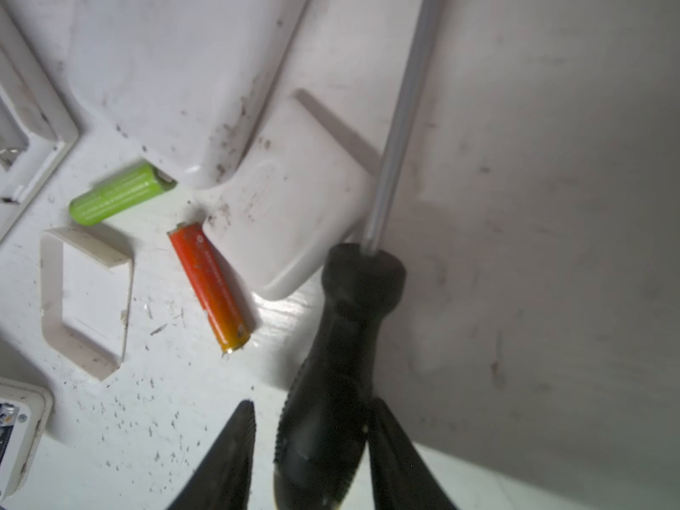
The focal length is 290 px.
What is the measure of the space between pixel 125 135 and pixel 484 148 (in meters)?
0.09

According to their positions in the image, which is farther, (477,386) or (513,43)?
(477,386)

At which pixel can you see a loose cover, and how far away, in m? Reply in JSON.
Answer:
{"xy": [91, 300], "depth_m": 0.114}

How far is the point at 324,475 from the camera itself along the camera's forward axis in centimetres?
7.6

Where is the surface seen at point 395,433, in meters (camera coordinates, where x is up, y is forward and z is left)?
(-0.044, 0.079, -0.014)

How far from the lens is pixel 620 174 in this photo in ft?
0.22

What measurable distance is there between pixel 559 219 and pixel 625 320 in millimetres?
28

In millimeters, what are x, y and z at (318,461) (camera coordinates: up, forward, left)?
(-51, 76, 6)

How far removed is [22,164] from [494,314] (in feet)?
0.51

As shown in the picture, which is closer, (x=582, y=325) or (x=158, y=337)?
(x=582, y=325)

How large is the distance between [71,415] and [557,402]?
8.61 inches

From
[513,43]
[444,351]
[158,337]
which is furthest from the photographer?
[158,337]

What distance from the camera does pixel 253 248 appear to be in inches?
3.42

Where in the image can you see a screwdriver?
(341, 336)

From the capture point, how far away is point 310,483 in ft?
0.25

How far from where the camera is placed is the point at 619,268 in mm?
72

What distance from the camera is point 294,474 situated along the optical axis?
77mm

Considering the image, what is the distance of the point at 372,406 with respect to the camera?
89 millimetres

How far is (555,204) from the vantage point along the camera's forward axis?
0.07 meters
